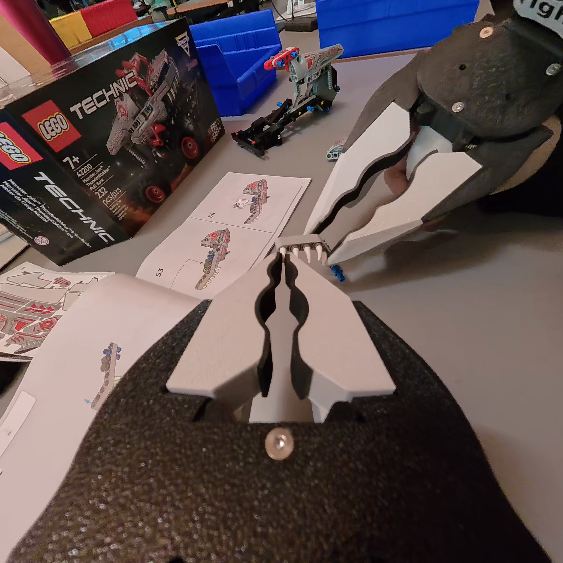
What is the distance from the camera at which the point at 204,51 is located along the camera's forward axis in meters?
0.37

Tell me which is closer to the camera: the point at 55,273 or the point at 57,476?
the point at 57,476

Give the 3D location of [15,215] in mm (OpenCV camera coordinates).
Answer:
(-263, -65, 233)

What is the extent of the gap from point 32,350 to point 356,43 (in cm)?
73.9

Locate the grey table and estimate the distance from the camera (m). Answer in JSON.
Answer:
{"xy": [456, 335], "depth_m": 0.162}

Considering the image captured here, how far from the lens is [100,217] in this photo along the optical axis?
26.0 centimetres

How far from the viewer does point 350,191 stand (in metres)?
0.15

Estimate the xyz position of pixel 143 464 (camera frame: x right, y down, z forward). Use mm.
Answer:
(-27, 36, 47)

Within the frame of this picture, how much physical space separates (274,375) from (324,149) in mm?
301

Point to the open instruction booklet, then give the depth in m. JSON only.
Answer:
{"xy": [231, 225], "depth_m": 0.270}

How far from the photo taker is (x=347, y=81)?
44.8 cm

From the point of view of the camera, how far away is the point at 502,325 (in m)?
0.16

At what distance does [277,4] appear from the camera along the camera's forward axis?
2.87m

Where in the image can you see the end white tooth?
[282, 250]

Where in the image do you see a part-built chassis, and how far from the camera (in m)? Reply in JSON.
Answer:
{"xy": [292, 103], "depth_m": 0.352}

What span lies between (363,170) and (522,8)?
0.333ft

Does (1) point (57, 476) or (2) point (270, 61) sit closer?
(1) point (57, 476)

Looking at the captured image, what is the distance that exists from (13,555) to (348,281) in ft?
0.65

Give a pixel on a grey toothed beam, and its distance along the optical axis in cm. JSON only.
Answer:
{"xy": [301, 240], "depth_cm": 15.4}

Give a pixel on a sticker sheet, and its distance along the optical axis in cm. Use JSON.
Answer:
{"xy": [24, 310], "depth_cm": 23.1}

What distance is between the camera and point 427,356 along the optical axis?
0.16m

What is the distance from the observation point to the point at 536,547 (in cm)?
4.1

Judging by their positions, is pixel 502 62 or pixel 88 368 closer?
pixel 502 62
